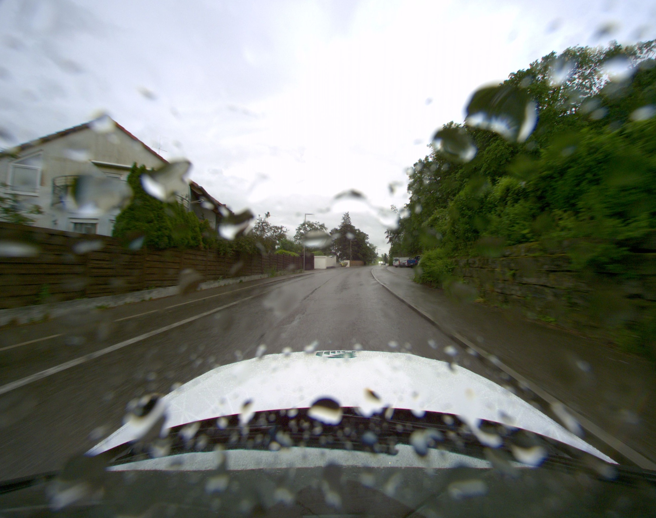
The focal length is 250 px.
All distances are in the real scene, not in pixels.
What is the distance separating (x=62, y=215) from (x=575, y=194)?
1690cm

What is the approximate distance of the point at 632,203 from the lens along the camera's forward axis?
177 inches

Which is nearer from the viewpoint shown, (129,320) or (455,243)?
(129,320)

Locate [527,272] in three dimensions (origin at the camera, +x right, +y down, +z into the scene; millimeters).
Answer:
(4973, 367, 6277)

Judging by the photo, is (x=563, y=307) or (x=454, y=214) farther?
(x=454, y=214)

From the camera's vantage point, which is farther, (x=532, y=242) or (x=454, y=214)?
(x=454, y=214)

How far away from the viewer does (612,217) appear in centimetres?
421

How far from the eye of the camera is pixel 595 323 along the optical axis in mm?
4395

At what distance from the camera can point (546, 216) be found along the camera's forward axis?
6.55 meters

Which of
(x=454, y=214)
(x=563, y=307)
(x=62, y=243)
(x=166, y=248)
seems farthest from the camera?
(x=454, y=214)

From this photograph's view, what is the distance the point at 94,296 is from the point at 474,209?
13097 millimetres

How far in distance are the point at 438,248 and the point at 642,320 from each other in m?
8.81

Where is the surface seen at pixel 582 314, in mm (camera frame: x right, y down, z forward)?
(4688, 1047, 4607)

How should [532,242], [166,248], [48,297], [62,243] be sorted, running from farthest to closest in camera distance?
1. [166,248]
2. [532,242]
3. [62,243]
4. [48,297]

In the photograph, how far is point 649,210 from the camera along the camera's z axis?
13.7ft

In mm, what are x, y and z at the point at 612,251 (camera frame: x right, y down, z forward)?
(4671, -99, 4101)

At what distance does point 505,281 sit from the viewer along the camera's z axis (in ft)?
23.4

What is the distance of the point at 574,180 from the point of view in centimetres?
553

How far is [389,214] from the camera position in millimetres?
70491

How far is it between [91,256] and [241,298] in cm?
474

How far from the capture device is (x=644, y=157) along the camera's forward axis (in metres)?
4.51

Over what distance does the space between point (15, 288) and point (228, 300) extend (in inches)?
207

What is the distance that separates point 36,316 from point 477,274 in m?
12.3
